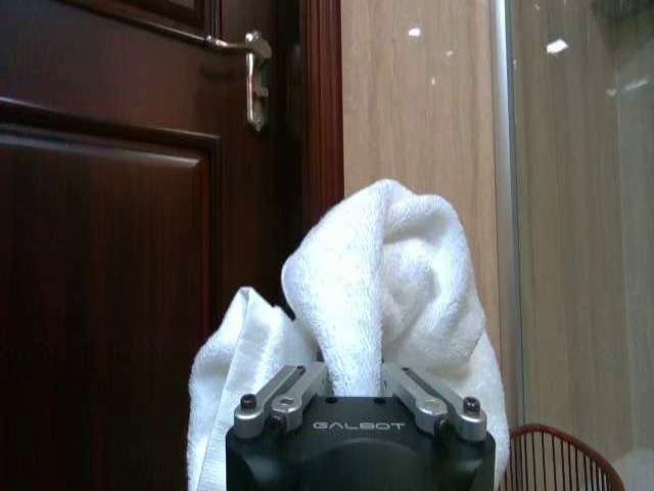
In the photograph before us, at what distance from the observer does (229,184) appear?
633 mm

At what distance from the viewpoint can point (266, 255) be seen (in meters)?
0.66

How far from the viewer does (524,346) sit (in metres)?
0.85

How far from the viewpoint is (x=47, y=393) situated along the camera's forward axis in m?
0.49

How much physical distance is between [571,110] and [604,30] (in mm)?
440

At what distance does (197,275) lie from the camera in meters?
0.60

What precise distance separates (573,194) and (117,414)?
1.38 metres

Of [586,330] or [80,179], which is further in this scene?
[586,330]

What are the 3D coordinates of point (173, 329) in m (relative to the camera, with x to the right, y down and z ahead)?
(-0.277, 0.106, 0.579)

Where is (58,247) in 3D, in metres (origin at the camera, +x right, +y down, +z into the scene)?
(-0.416, -0.003, 0.502)

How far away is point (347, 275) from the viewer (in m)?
0.20

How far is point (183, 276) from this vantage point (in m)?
0.59

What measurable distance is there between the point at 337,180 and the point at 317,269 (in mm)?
422

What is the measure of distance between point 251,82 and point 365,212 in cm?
52.4

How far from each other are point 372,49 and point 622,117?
1.31 metres

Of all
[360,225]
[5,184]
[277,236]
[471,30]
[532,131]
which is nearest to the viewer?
[360,225]

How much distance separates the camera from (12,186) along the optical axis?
0.48 m

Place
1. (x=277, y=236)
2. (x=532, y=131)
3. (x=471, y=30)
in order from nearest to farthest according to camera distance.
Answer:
(x=277, y=236), (x=471, y=30), (x=532, y=131)

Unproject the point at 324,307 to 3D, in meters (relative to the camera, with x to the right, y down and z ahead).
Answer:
(-0.004, 0.025, 0.193)

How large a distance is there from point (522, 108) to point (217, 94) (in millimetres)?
863

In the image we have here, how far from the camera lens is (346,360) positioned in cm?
18.0

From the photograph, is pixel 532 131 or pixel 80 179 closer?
pixel 80 179
